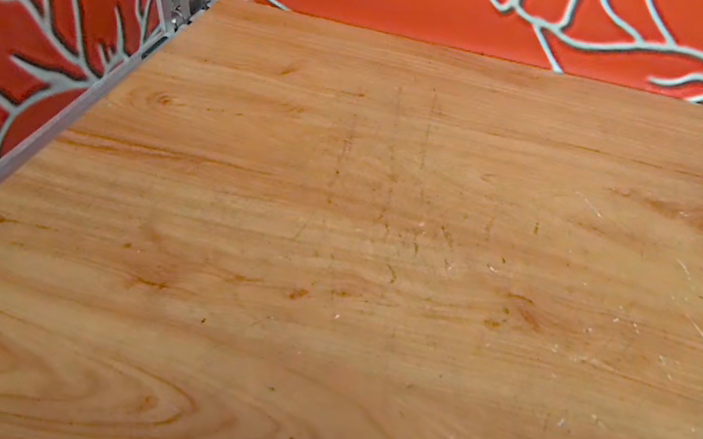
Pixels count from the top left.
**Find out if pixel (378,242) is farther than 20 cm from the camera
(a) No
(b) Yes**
(b) Yes

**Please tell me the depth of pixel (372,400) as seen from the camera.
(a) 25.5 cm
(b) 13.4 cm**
(a) 25.5 cm

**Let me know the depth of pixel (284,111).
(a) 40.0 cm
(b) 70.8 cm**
(a) 40.0 cm

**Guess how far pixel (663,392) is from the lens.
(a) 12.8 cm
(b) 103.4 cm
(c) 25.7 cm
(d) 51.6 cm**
(c) 25.7 cm

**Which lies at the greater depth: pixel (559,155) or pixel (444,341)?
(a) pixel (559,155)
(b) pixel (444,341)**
(a) pixel (559,155)

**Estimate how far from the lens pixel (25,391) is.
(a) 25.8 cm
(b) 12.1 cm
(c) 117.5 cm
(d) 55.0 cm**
(a) 25.8 cm

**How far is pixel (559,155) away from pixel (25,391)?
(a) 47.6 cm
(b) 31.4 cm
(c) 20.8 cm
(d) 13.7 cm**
(b) 31.4 cm

